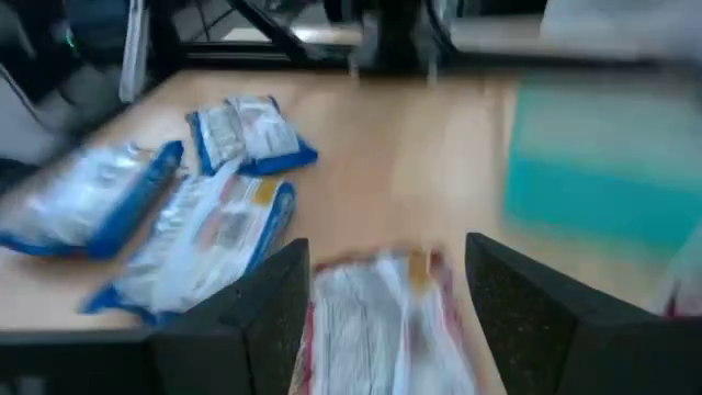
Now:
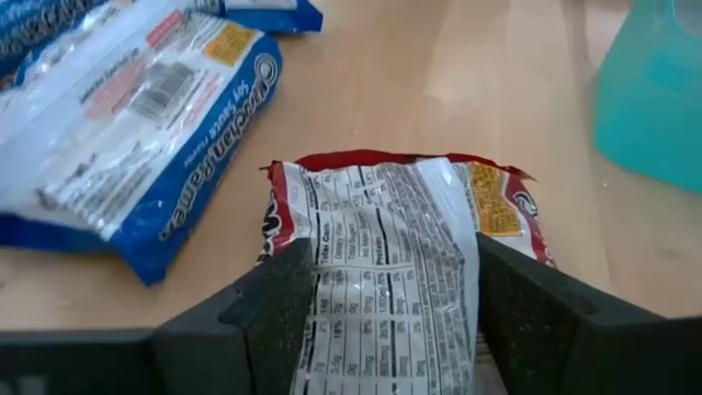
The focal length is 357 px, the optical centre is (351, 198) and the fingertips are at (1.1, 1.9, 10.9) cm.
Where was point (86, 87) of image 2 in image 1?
[193, 235]
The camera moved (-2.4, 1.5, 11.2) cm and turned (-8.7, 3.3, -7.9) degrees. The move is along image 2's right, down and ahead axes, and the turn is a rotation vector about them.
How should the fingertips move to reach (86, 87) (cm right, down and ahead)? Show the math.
Match in image 1: (193, 235)
Lens distortion: small
Without the rotation = (193, 235) rotated by (8.7, -3.3, 7.9) degrees = (168, 157)
Disparity in x = 168 - 86 = 82 px
Pixels from centre = 168 - 351 = -183 px
Depth = (focal length · move right - pixels from centre · move ahead) / disparity = (357 · (-2.4) - (-183) · 11.2) / 82 = (-856.8 - (-2049.6)) / 82 = 1192.8 / 82 = 14.5 cm
Right of the camera ≈ -10.9 cm
Down from the camera ≈ -4.6 cm
Offset = (right, down, depth) - fingertips = (-10.9, -4.6, 14.5) - (1.1, 1.9, 10.9) = (-12.0, -6.5, 3.6) cm
Between the fingers? no
